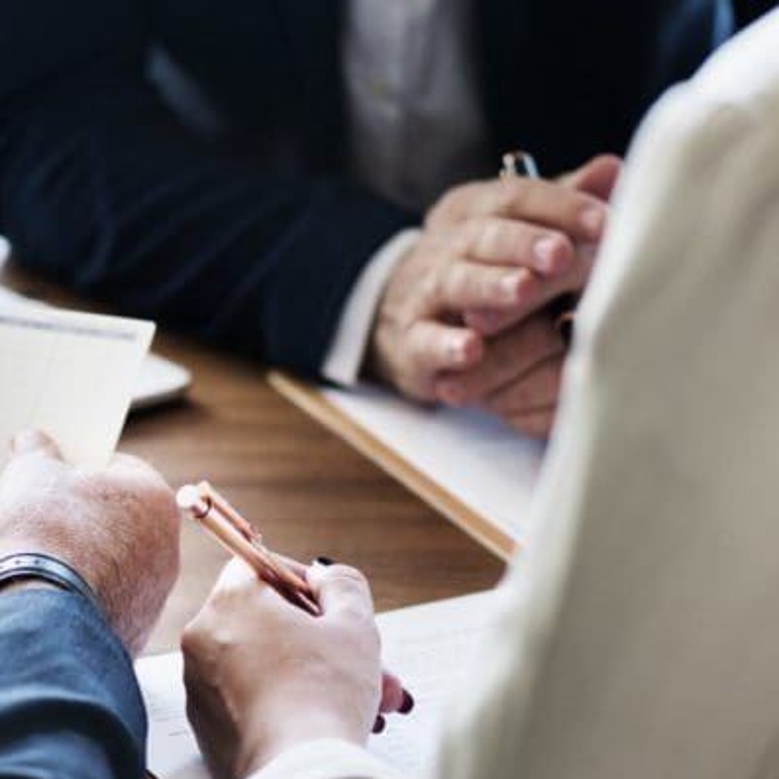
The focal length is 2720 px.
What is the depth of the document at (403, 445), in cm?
145.4
